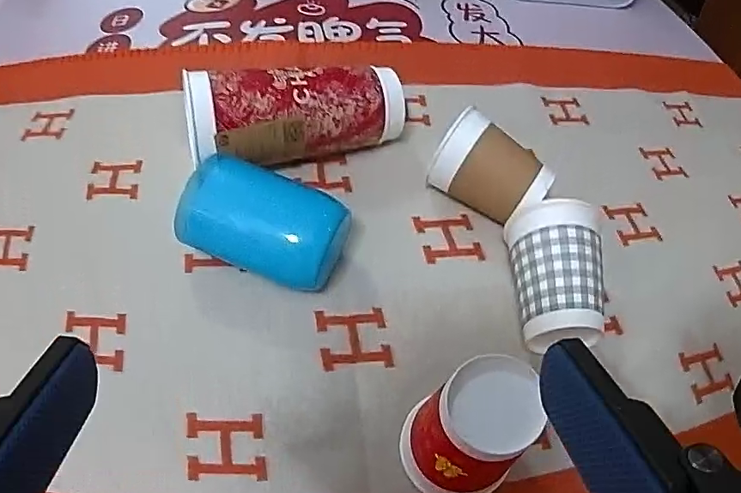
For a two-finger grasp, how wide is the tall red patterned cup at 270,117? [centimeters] Close to 7.3cm.
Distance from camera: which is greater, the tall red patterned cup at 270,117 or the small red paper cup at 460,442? That would be the tall red patterned cup.
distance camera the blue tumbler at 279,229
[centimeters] I'd say 33.3cm.
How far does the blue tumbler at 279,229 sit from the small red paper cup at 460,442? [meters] It comes to 0.171m.
